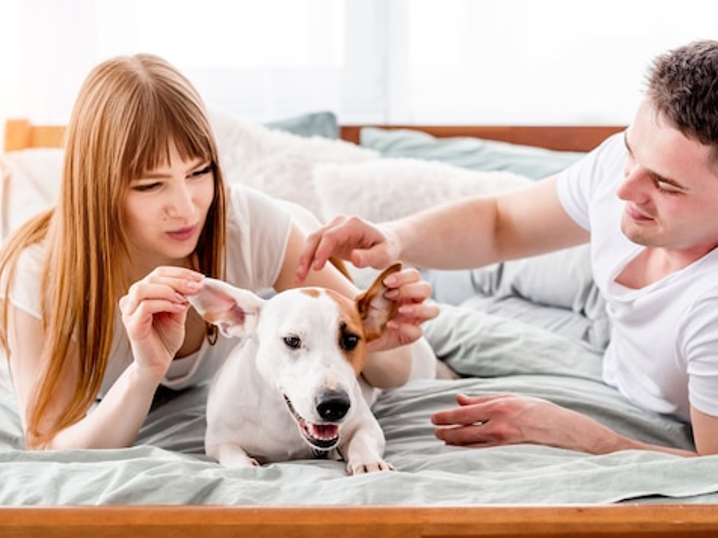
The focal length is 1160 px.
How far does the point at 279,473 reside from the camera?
148 cm

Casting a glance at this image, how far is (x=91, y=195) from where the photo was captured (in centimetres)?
165

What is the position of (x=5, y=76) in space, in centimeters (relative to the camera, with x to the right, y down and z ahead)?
(-104, -57, 346)

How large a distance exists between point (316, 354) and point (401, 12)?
2180 mm

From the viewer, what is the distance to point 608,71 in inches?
136

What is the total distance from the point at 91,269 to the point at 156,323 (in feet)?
0.64

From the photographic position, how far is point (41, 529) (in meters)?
1.20

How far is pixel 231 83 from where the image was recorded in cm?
349

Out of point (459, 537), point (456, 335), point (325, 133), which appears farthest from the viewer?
point (325, 133)

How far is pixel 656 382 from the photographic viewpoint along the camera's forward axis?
1.82m

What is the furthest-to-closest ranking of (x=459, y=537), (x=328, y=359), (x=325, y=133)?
(x=325, y=133)
(x=328, y=359)
(x=459, y=537)

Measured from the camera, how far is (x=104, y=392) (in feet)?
6.42

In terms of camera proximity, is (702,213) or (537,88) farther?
(537,88)

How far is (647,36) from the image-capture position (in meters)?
3.42

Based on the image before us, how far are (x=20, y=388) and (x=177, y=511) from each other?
2.01 feet

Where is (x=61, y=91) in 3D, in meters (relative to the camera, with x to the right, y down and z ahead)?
(-0.88, -0.53, 3.47)

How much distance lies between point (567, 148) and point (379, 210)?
0.81 meters

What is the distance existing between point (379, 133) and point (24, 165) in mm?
965

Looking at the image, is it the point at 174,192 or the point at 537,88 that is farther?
the point at 537,88

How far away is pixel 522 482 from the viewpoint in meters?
1.36

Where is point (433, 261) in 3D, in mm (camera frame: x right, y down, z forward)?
(131, -13, 2046)

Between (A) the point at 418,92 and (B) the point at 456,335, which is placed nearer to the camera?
(B) the point at 456,335

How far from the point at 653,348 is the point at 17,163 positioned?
6.11ft
